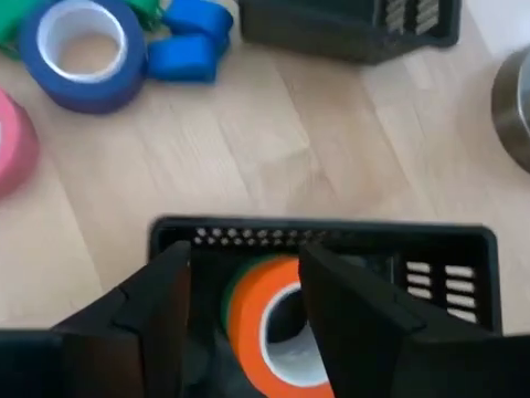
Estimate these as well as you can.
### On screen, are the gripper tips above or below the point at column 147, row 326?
above

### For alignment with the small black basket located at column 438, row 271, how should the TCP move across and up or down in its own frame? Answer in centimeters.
10.4 centimeters to the right / 4.3 centimeters down

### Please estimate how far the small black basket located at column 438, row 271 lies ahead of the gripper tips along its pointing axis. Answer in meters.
around 0.062 meters

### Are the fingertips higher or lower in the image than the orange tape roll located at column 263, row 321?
higher

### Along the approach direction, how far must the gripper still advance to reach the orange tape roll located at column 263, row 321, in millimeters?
around 19 millimeters

